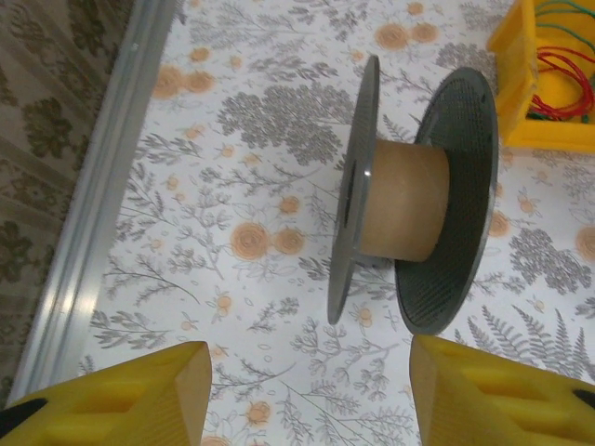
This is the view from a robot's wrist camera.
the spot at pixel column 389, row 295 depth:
36.0cm.
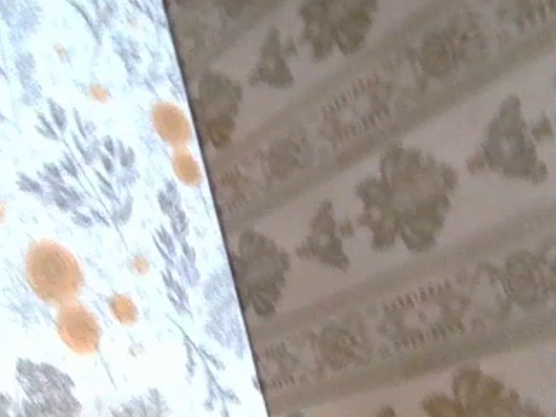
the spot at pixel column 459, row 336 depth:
40.2cm.
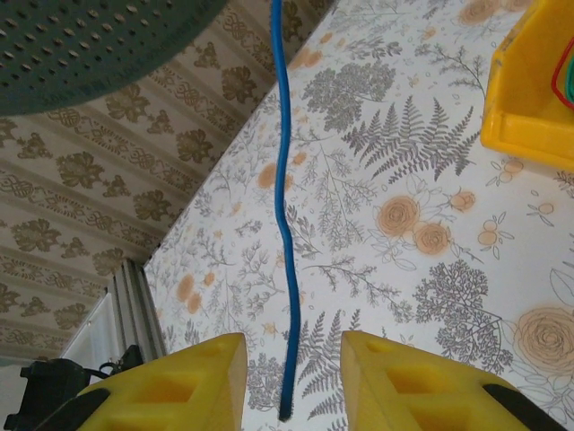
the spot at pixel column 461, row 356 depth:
24.1cm.
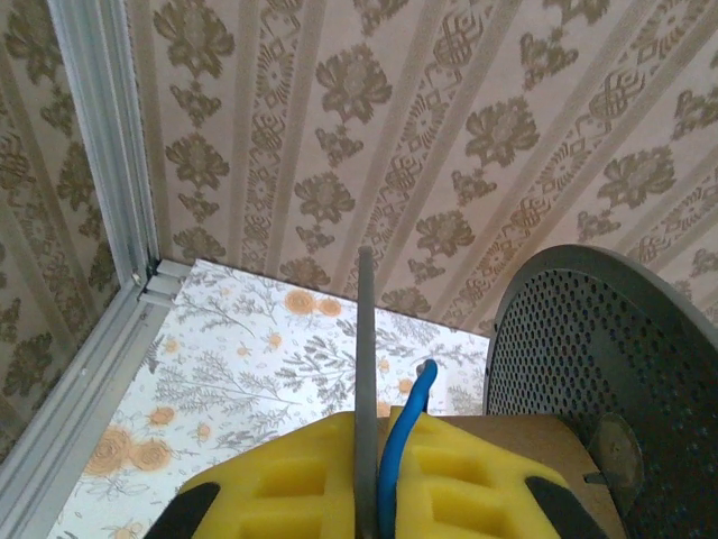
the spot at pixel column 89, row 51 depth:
36.2cm.
